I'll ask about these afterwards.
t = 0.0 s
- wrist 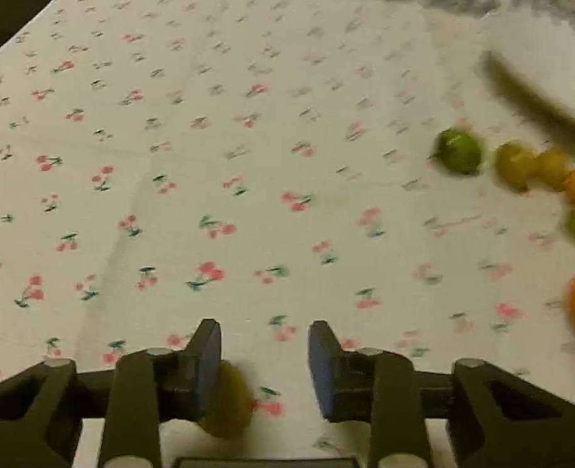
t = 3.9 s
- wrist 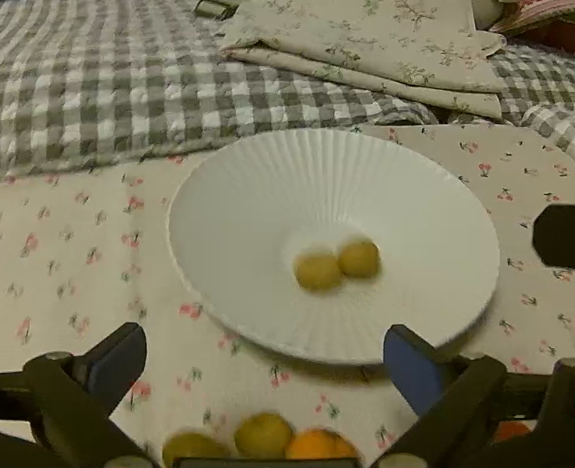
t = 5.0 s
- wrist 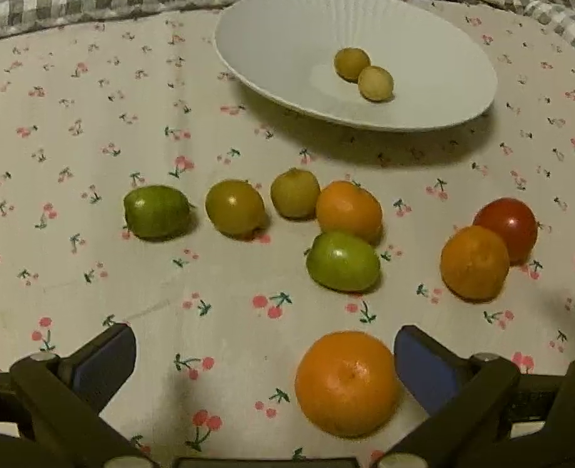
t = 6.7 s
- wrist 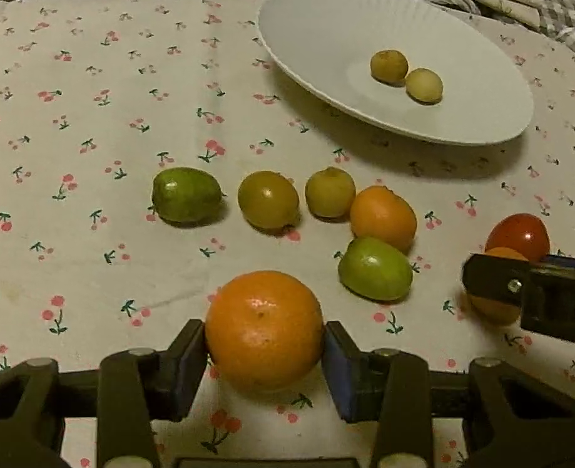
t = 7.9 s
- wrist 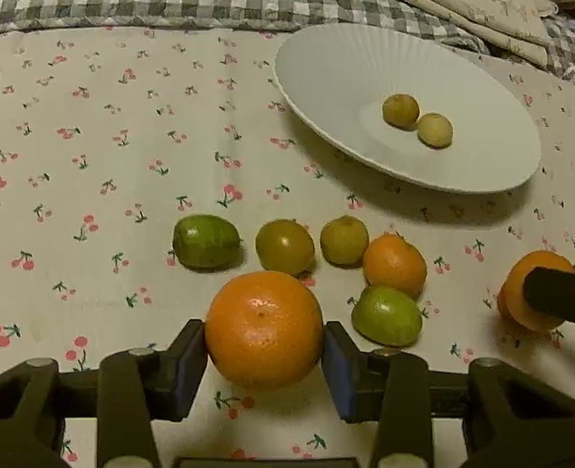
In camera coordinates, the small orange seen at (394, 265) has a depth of 23.6 centimetres.
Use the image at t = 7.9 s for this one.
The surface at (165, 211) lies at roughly 26.2 centimetres from the camera.
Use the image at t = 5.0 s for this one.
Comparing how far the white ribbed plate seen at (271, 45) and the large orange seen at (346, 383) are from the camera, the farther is the white ribbed plate.
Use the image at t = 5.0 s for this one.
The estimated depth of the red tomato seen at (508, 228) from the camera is 23.4 centimetres.
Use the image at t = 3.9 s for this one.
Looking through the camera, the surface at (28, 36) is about 49.3 centimetres away.
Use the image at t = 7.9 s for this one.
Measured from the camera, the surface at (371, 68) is 38.3 centimetres away.
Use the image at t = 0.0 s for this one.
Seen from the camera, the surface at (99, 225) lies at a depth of 23.2 centimetres.
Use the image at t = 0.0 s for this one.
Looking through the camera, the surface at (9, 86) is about 30.0 centimetres away.
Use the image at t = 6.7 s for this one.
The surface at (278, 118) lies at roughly 29.6 centimetres from the camera.
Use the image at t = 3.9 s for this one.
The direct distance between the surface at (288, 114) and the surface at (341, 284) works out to 18.5 centimetres.
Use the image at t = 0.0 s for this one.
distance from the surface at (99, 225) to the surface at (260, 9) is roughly 28.5 centimetres
